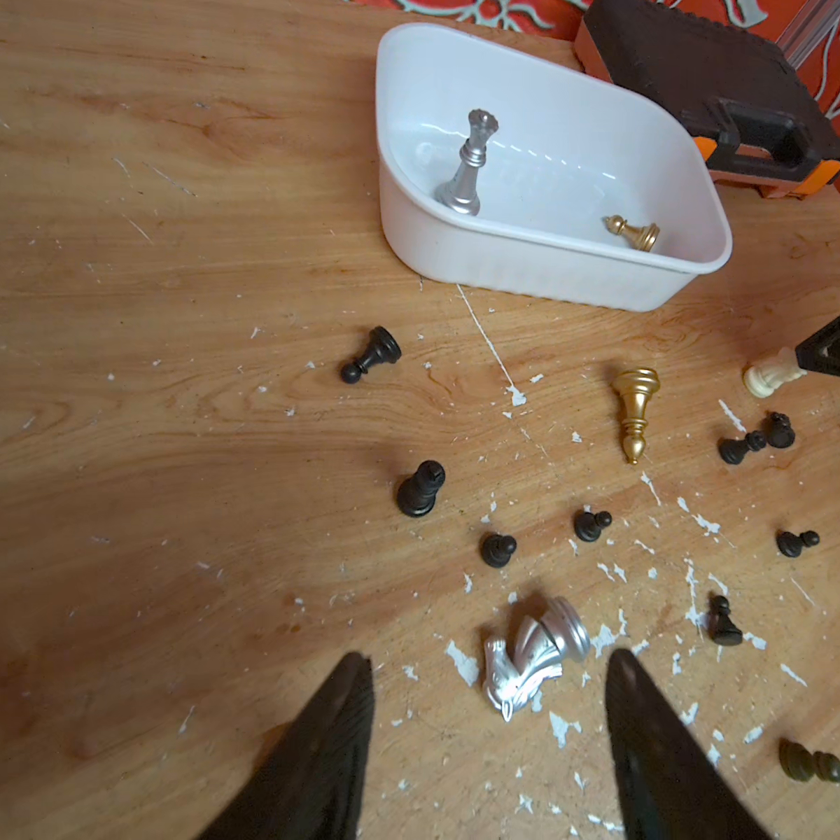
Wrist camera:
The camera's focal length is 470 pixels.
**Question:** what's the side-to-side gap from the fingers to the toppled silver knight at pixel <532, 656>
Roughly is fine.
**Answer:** 0.02 meters right.

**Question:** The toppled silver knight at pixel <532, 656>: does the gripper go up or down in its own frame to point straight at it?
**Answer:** Down.

